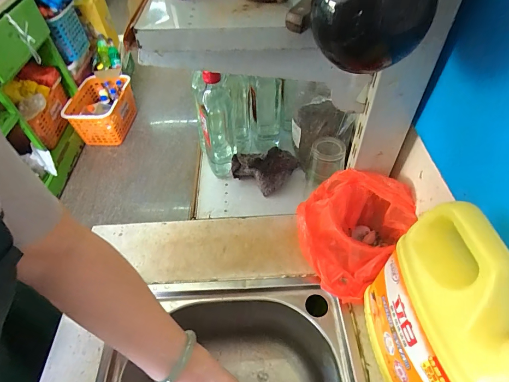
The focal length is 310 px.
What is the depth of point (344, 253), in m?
0.390
